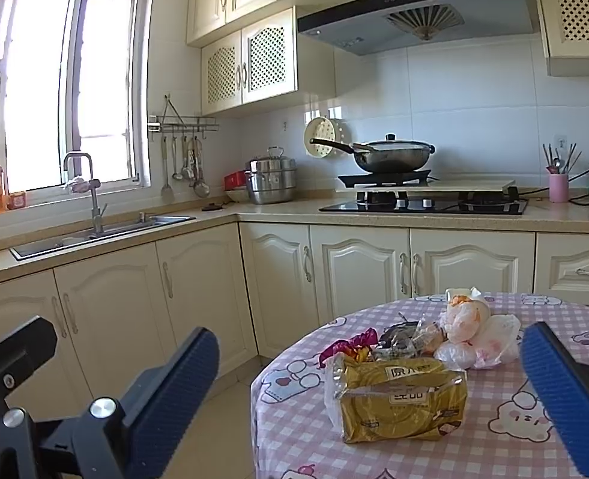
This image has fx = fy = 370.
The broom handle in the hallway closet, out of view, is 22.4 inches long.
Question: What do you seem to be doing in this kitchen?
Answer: I seem to be reaching toward the bags and wrappers on the table, perhaps to pick them up or tidy them, though my gripper isn't holding anything yet.

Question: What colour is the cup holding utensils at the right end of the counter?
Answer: The cup is pink.

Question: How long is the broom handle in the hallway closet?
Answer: It is 22.4 inches long.

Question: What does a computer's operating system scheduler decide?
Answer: It decides which process or thread gets to run on the processor and when.

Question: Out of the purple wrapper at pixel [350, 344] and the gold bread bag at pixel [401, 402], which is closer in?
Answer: The nearer one is the gold bread bag.

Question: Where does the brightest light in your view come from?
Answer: It comes from the window on the left, which looks washed out with daylight.

